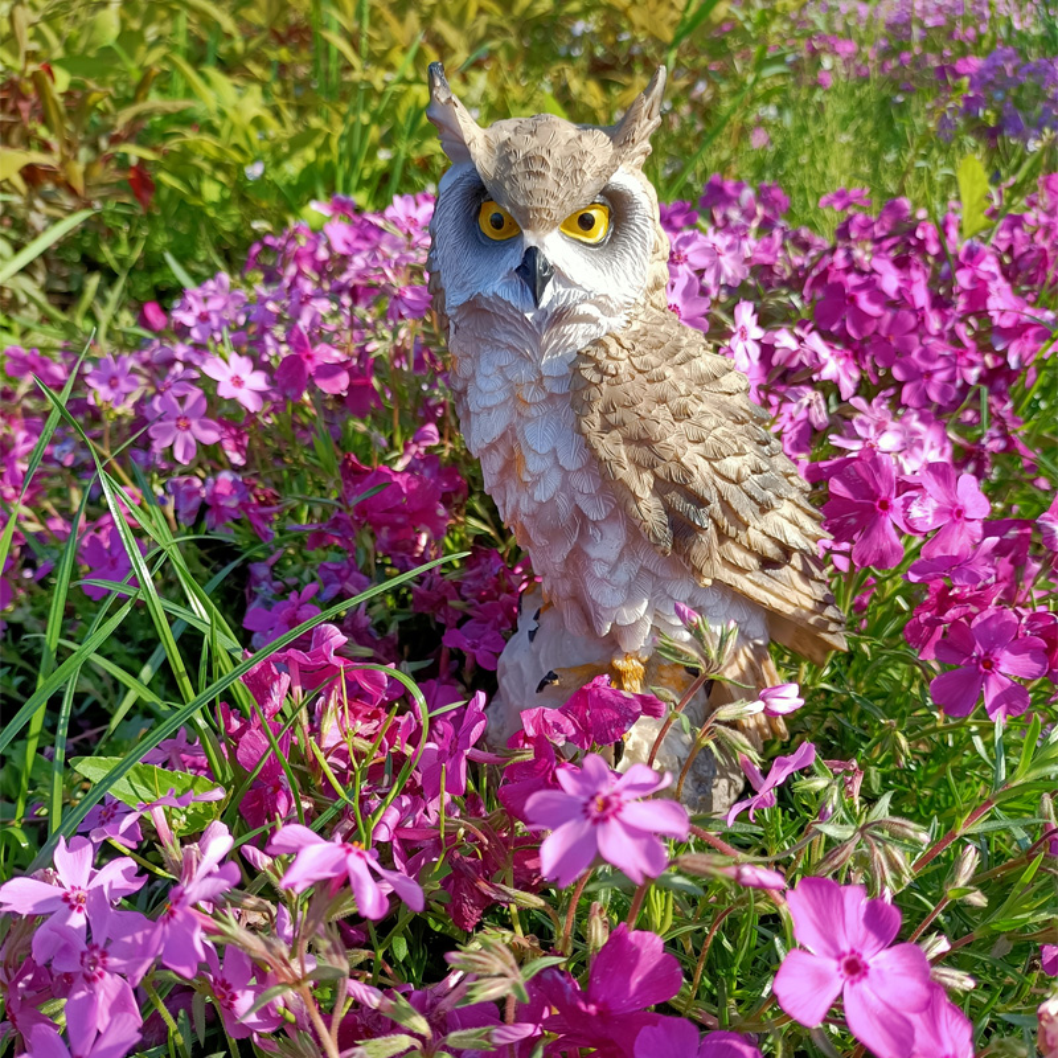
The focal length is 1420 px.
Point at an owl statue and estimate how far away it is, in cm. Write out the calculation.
Pixel: (607, 423)
Opposite edges: (438, 64), (739, 783)
Apparent size = sqrt((739 - 438)^2 + (783 - 64)^2) = 779 px
Real size ≈ 14.8 cm
Distance = focal length * real size / apparent size = 1420 * 14.8 / 779 = 27.0 cm
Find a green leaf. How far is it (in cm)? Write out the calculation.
Pixel: (154, 788)
Opposite edges: (73, 759), (216, 811)
Apparent size = sqrt((216 - 73)^2 + (811 - 759)^2) = 152 px
Real size ≈ 2.7 cm
Distance = focal length * real size / apparent size = 1420 * 2.7 / 152 = 25.2 cm
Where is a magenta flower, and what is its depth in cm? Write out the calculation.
Pixel: (605, 821)
Opposite edges: (527, 823), (687, 819)
Apparent size = sqrt((687 - 527)^2 + (823 - 819)^2) = 160 px
Real size ≈ 2.1 cm
Distance = focal length * real size / apparent size = 1420 * 2.1 / 160 = 18.6 cm
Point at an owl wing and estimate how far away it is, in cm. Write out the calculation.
Pixel: (706, 474)
Opposite edges: (606, 336), (833, 648)
Apparent size = sqrt((833 - 606)^2 + (648 - 336)^2) = 386 px
Real size ≈ 7.4 cm
Distance = focal length * real size / apparent size = 1420 * 7.4 / 386 = 27.2 cm
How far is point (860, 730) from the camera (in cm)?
30.9
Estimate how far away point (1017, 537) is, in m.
0.29
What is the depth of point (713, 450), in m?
0.27
